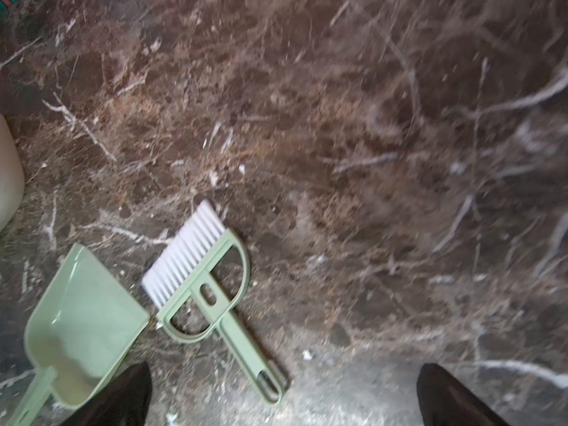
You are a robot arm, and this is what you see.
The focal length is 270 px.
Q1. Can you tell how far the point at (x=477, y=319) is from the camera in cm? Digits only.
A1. 17

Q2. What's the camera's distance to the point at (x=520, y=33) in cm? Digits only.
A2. 19

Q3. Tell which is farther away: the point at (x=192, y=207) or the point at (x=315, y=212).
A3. point at (x=192, y=207)

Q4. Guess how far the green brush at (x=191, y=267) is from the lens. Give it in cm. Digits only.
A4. 25

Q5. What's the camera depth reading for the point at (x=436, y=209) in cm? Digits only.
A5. 19

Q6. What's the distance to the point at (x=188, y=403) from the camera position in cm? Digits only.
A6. 24

